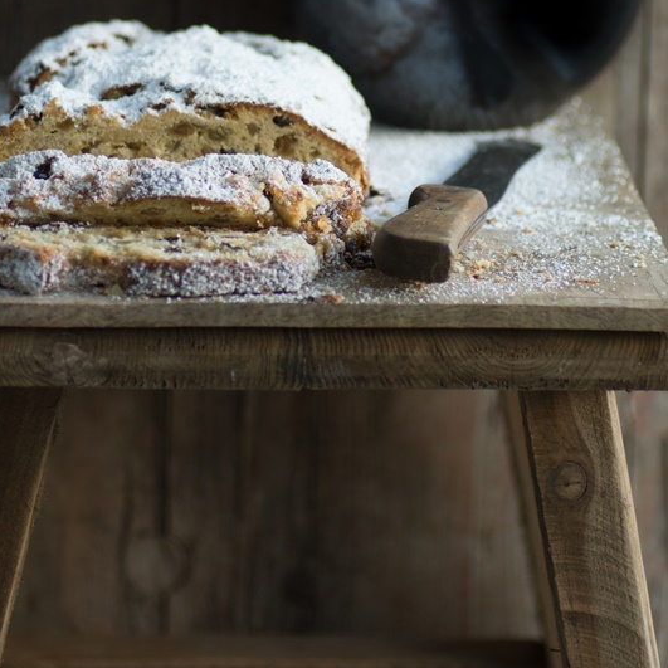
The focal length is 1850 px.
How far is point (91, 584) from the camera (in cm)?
102.0
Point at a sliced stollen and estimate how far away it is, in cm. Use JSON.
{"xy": [178, 101], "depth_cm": 72.0}
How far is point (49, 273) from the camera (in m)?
0.64
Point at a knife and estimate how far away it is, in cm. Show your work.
Pixel: (448, 213)
Endpoints: (385, 272), (523, 141)
Size in the image = sqrt((523 - 385)**2 + (272 - 141)**2) = 190 px
Actual size ~ 7.0 cm
Depth = focal length * actual size / size in the image = 1850 * 7.0 / 190 = 68.2 cm
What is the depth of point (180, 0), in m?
0.94
